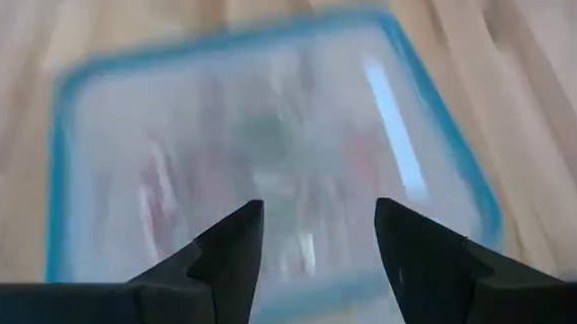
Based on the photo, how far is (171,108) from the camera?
28.3cm

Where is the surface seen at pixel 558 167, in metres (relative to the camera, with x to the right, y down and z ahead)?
(0.218, 0.004, 0.258)

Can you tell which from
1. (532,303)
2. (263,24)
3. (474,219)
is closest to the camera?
(532,303)

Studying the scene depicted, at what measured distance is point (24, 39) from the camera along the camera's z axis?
315mm

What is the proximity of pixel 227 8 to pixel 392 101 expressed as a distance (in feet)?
0.633

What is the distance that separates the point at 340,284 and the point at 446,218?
3.73 inches

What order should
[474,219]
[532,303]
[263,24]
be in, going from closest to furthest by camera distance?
[532,303] → [474,219] → [263,24]

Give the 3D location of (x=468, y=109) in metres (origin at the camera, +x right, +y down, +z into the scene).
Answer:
(0.158, -0.046, 0.281)

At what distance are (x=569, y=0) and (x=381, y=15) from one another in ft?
0.669

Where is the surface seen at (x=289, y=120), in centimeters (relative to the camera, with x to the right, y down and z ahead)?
(0.0, -3.5, 27.7)

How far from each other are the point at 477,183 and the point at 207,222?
0.211 metres

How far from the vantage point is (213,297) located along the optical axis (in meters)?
0.058

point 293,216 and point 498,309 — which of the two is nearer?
point 498,309

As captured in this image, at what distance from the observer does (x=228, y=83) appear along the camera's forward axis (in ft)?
0.963

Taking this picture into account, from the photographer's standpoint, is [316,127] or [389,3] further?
[389,3]

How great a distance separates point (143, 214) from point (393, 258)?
0.206 m

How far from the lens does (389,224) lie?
93 millimetres

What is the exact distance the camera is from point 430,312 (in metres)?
0.073

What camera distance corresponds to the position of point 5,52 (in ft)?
1.013

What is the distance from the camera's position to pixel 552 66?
0.300 metres

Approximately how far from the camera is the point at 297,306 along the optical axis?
8.57 inches

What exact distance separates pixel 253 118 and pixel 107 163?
124mm

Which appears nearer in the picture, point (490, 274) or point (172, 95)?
point (490, 274)
